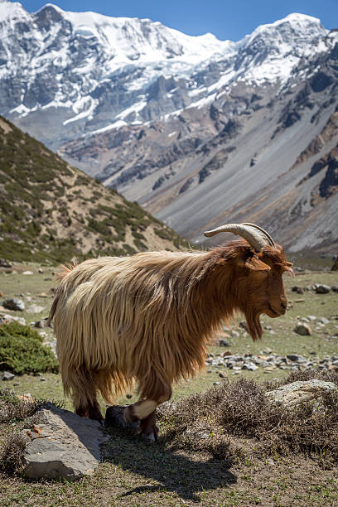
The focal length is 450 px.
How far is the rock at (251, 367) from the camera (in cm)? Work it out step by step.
Opposite edges: (242, 366), (258, 368)
Actual span ~ 38.2 cm
Apparent span = sqrt((258 - 242)**2 + (368 - 366)**2) = 16 px
Depth = focal length * actual span / apparent span = 450 * 38.2 / 16 = 1074.4 cm
